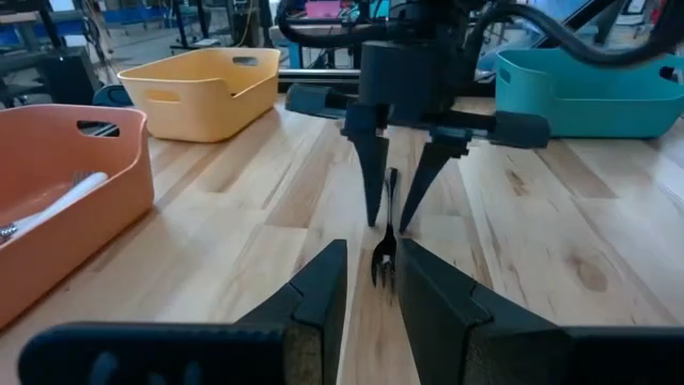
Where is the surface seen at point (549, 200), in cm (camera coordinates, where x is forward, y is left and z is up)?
(30.2, -18.1, -0.5)

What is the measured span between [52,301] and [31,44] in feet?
13.820

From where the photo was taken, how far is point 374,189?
0.264 metres

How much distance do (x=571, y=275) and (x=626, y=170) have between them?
0.644 ft

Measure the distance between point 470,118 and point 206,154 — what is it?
0.296 metres

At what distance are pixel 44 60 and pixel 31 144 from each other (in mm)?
3189

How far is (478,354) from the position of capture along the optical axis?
2.18 inches

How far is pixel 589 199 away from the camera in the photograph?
0.302 meters

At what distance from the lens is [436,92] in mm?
199

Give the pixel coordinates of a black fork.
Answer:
(389,236)

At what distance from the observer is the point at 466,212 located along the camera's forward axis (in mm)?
291

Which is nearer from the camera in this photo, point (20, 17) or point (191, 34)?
point (20, 17)

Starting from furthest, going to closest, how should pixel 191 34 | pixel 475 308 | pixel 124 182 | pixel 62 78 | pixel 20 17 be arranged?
1. pixel 191 34
2. pixel 20 17
3. pixel 62 78
4. pixel 124 182
5. pixel 475 308

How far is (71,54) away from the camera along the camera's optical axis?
8.902ft

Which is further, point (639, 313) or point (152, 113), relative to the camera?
point (152, 113)

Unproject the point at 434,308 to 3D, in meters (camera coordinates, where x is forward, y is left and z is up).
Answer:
(0.072, -0.019, -0.024)

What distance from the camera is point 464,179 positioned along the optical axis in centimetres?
34.0

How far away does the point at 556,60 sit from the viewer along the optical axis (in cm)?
47.4
